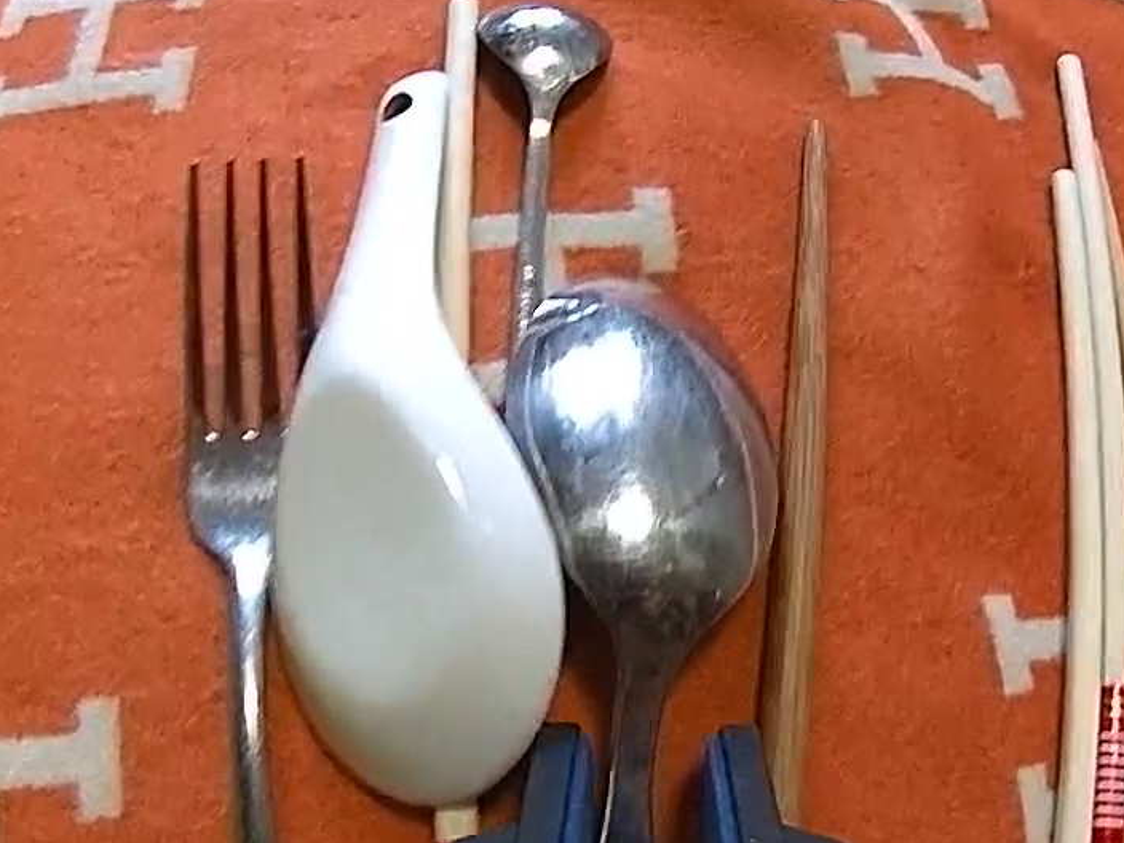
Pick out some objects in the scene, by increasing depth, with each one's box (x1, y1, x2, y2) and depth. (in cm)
- white ceramic spoon: [275, 70, 564, 808], 11.4 cm
- large metal spoon: [479, 3, 611, 388], 16.9 cm

